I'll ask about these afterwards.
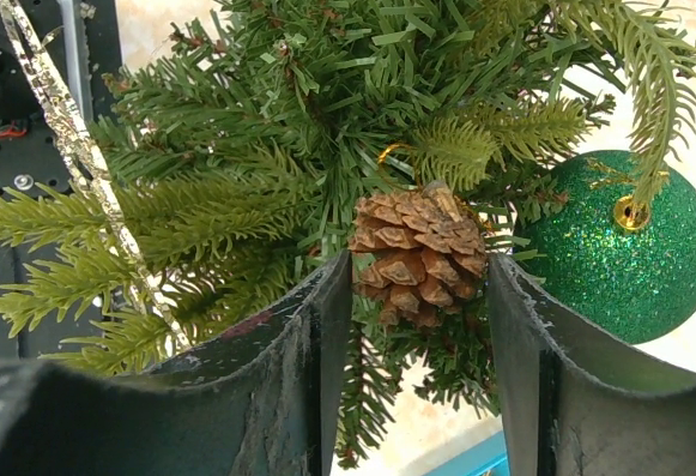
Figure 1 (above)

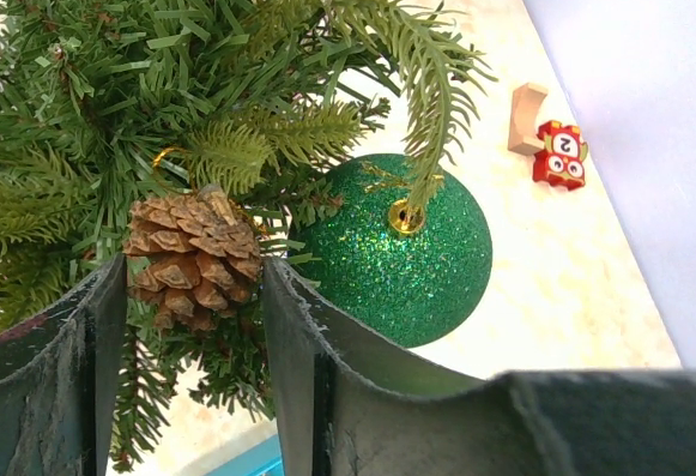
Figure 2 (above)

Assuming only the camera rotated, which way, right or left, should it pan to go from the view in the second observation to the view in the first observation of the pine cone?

left

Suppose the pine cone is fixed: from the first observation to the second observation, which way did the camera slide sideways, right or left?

right

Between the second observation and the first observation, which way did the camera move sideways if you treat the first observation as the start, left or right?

right

